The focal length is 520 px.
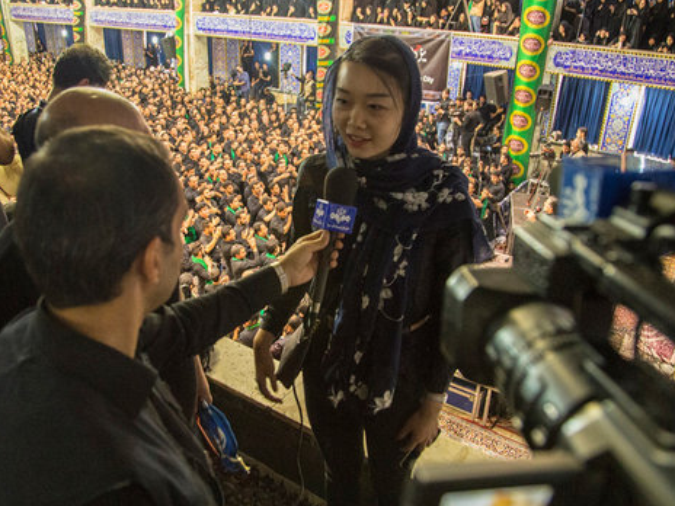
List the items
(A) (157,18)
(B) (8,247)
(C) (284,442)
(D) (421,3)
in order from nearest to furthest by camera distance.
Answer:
(B) (8,247), (C) (284,442), (D) (421,3), (A) (157,18)

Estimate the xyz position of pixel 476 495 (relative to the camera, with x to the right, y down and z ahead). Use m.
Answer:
(0.13, 0.23, 0.51)

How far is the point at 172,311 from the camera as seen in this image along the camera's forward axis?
125 cm

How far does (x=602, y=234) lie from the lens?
26.5 inches

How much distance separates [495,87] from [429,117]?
2.30 m

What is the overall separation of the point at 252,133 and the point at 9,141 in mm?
8372

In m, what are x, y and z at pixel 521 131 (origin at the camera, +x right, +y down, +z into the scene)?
(3.54, -2.36, 10.47)

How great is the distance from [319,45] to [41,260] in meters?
13.4

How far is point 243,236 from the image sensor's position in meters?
6.45

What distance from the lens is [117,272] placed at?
0.73m

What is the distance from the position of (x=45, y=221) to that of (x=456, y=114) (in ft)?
38.4

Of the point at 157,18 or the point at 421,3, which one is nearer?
the point at 421,3

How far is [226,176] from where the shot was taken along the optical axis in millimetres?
8005

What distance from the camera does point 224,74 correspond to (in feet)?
59.4

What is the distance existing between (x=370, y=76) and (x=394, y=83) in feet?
0.22

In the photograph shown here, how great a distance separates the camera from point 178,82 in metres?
16.4

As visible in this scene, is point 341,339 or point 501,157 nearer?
point 341,339

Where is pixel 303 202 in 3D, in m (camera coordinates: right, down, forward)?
(-0.10, -0.15, 1.51)

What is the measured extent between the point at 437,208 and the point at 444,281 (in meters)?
0.20

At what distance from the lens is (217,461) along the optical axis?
1.95 metres

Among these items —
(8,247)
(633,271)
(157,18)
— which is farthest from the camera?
(157,18)

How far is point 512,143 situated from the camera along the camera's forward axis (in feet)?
34.5
